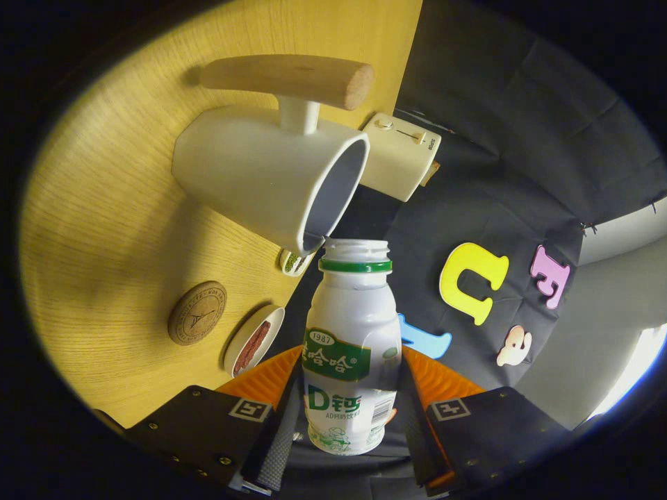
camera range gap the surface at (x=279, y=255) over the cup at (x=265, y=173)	325 mm.
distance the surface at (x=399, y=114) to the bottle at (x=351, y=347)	1053 mm.
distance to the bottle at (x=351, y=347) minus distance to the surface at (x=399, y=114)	-702 mm.
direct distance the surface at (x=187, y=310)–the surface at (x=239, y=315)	181 mm.
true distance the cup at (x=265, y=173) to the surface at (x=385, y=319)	98 mm.
